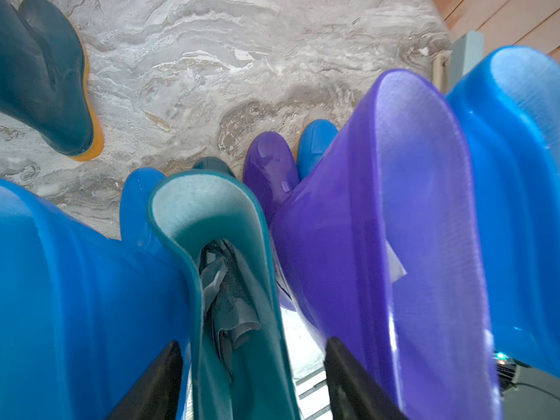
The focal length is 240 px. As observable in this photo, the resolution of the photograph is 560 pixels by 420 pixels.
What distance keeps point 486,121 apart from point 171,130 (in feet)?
1.20

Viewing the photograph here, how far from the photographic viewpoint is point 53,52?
0.28m

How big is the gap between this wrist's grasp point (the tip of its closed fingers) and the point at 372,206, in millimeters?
74

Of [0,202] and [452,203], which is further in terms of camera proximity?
[452,203]

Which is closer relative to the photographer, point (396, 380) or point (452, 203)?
point (396, 380)

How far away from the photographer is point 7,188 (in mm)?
71

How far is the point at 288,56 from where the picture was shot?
0.43 m

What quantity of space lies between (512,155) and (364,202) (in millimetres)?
94

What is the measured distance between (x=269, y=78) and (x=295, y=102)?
6.0cm

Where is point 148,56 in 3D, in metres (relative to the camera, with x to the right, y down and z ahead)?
(-0.217, -0.237, 0.370)

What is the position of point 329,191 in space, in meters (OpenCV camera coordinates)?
(0.027, -0.009, 0.136)

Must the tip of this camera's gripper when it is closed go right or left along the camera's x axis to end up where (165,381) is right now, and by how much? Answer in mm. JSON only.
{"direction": "left", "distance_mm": 26}

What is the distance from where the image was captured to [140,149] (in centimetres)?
34.2

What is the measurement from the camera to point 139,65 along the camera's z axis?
36.4 cm

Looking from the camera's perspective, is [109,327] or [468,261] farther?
[468,261]

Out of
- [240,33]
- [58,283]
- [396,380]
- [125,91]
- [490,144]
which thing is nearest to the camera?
[58,283]

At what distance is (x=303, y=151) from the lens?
0.37 m

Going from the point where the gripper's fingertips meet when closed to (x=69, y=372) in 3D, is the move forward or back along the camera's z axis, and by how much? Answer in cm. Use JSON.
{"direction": "back", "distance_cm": 2.5}

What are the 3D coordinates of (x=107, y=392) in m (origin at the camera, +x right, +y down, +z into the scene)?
(-0.065, 0.064, 0.080)

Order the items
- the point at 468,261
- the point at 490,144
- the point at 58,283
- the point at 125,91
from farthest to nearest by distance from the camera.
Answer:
the point at 125,91, the point at 490,144, the point at 468,261, the point at 58,283

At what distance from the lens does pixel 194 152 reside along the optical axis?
361 mm

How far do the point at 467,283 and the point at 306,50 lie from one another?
1.461ft

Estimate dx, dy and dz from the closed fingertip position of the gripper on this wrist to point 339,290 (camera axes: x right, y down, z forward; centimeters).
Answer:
(4.1, -1.3, 3.2)

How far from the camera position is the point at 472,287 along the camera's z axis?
0.12 m

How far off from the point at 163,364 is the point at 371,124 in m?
0.12

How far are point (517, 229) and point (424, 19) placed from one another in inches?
21.35

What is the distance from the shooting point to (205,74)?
1.273 ft
